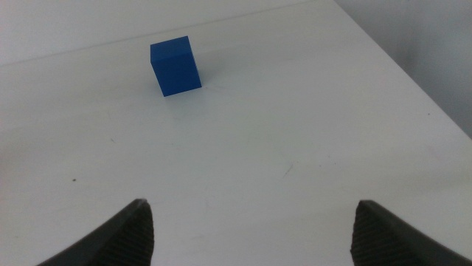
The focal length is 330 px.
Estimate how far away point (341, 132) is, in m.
0.32
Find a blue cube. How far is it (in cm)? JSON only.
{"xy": [172, 61], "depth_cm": 40.8}
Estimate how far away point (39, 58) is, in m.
0.62
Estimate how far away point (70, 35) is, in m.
0.60
